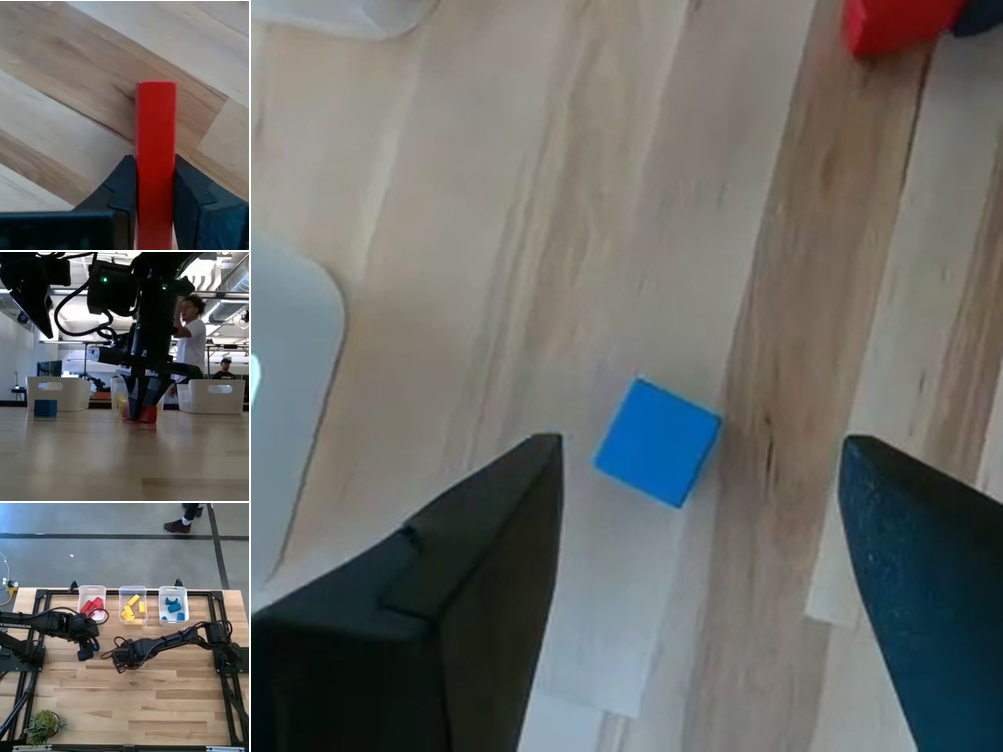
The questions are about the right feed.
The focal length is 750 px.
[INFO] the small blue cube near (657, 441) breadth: 3.0 centimetres.
